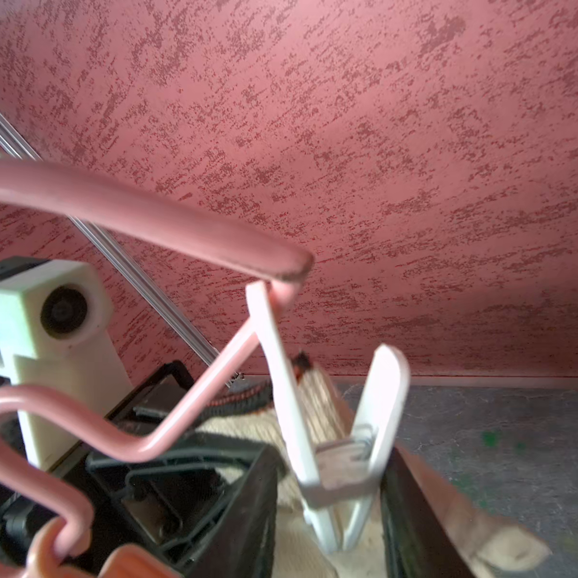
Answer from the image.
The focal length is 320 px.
the white clothespin near (338, 470) lateral position vs fingertips	right by 0.2cm
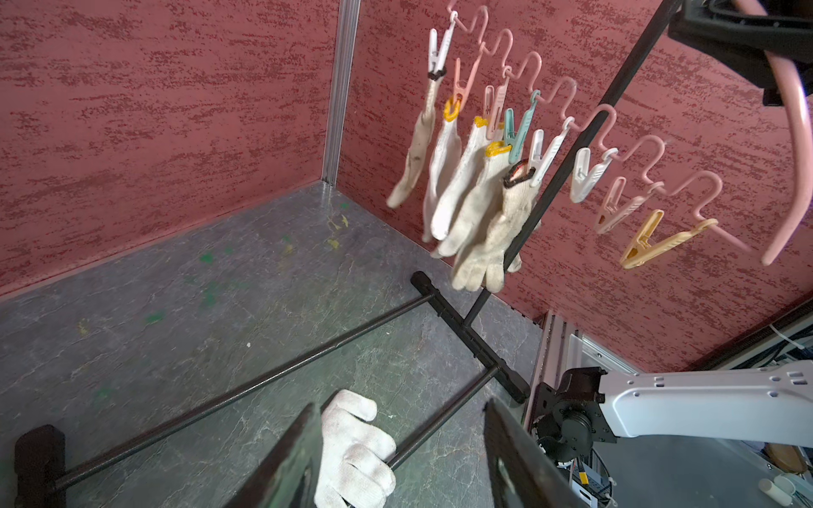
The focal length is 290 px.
the dirty cream glove near (478, 263) lateral position vs fingertips	right by 10.1cm
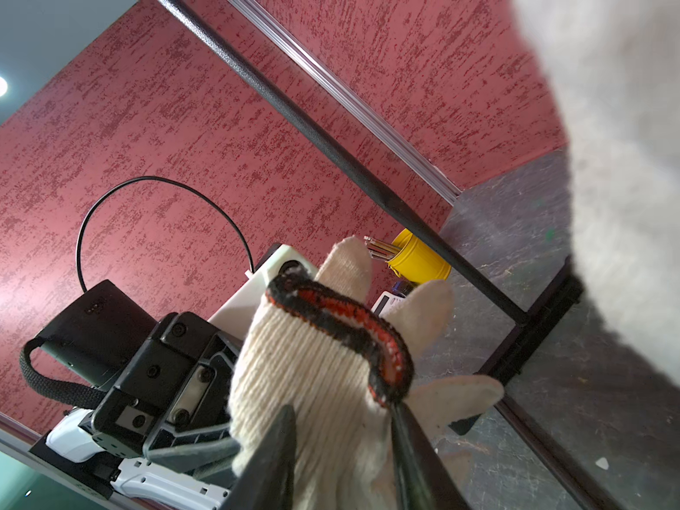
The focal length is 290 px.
the dirty cream glove near (299, 368) lateral position vs fingertips	left by 1.5cm
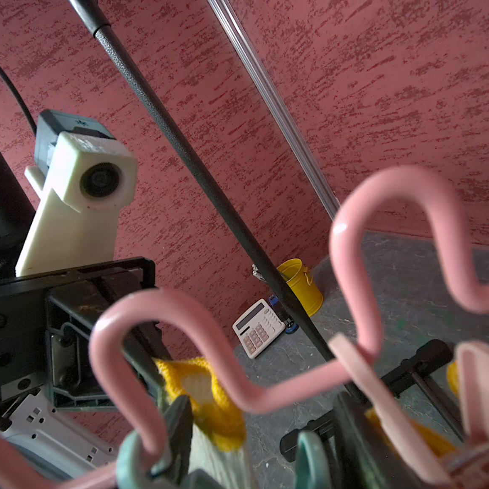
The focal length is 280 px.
the teal clothespin near (312, 487) lateral position vs fingertips	right by 1.2cm
